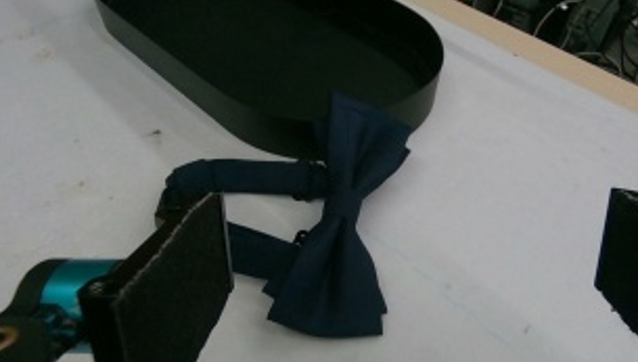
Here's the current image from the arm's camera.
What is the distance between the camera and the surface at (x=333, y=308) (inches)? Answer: The estimated depth of the surface at (x=333, y=308) from the camera is 7.5 inches.
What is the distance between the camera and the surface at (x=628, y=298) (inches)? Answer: The estimated depth of the surface at (x=628, y=298) from the camera is 3.3 inches.
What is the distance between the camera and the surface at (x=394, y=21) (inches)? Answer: The estimated depth of the surface at (x=394, y=21) from the camera is 13.0 inches.
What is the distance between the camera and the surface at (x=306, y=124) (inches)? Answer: The estimated depth of the surface at (x=306, y=124) from the camera is 9.6 inches.
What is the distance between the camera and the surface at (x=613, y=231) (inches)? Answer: The estimated depth of the surface at (x=613, y=231) from the camera is 3.5 inches.
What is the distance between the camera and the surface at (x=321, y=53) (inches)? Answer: The estimated depth of the surface at (x=321, y=53) from the camera is 13.3 inches.
